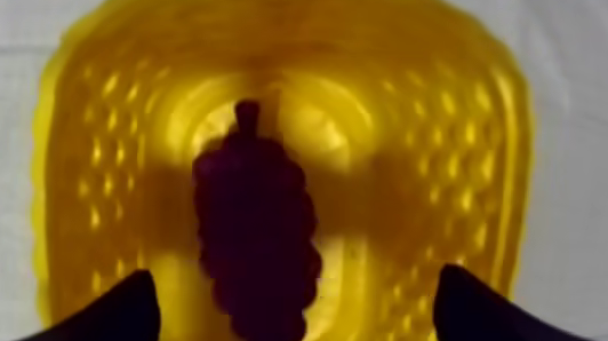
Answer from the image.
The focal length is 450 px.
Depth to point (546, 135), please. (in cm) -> Around 26.6 centimeters.
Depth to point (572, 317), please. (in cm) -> Around 28.0 centimeters.
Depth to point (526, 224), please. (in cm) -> Around 26.9 centimeters.
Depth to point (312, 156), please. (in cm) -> Around 23.8 centimeters.
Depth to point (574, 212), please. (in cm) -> Around 27.4 centimeters.
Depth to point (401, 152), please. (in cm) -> Around 22.4 centimeters.
